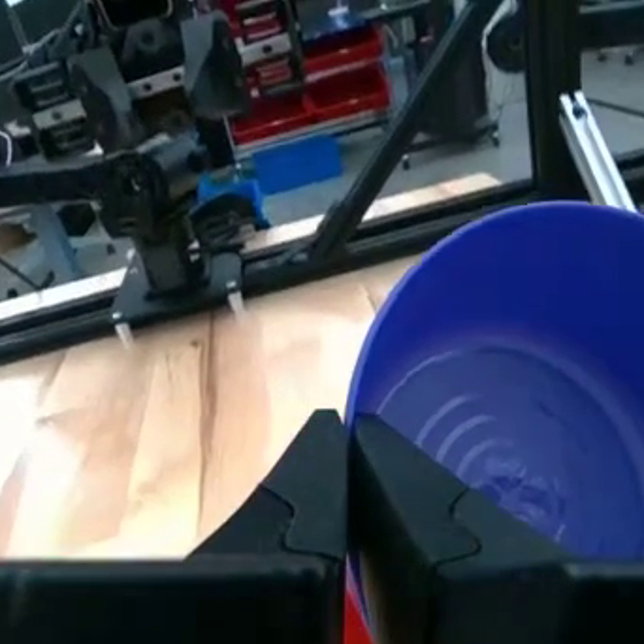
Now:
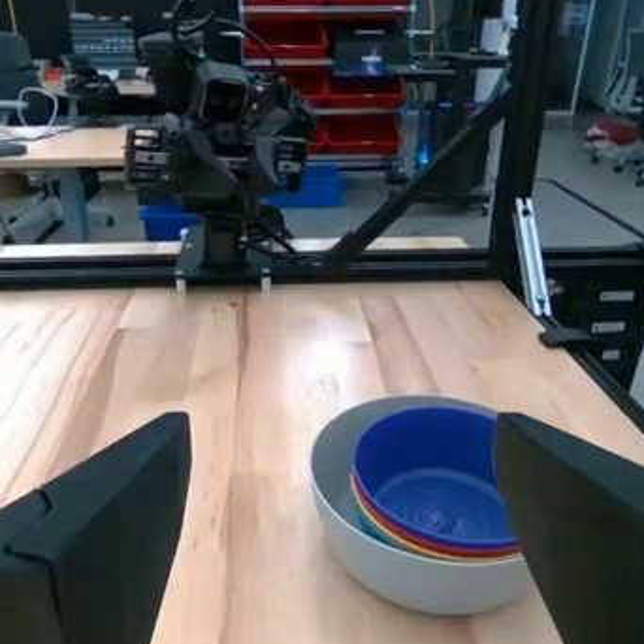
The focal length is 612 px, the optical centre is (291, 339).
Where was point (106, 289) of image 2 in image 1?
[34, 357]
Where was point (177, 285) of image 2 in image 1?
[119, 332]
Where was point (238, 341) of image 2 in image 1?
[201, 403]
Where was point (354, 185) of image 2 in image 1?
[352, 148]
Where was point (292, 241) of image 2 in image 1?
[271, 231]
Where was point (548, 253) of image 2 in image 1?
[622, 160]
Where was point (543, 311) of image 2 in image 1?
hidden
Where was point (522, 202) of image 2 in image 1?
[570, 99]
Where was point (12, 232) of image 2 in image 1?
[10, 285]
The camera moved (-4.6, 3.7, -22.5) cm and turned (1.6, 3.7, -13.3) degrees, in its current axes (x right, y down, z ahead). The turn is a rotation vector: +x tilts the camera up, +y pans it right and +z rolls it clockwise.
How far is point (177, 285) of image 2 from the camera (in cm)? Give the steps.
Same point in image 1: (119, 332)
Lens distortion: small
With the camera's turn undone = (119, 332) rotated by (-1.6, -3.7, 13.3) degrees = (80, 304)
Parallax in x = 80 - 177 = -97 px
Pixels from centre = 80 - 291 = -211 px
Depth = (focal length × move right - pixels from centre × move ahead) / parallax = (612 × (-4.6) - (-211) × (-22.5)) / (-97) = (-2815.2 - 4747.5) / (-97) = -7562.7 / (-97) = 78.0 cm
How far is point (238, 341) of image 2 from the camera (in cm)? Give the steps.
Same point in image 1: (201, 403)
Lens distortion: small
With the camera's turn undone = (201, 403) rotated by (-1.6, -3.7, 13.3) degrees = (146, 394)
Parallax in x = 146 - 238 = -92 px
Pixels from centre = 146 - 291 = -145 px
Depth = (focal length × move right - pixels from centre × move ahead) / parallax = (612 × (-4.6) - (-145) × (-22.5)) / (-92) = (-2815.2 - 3262.5) / (-92) = -6077.7 / (-92) = 66.1 cm
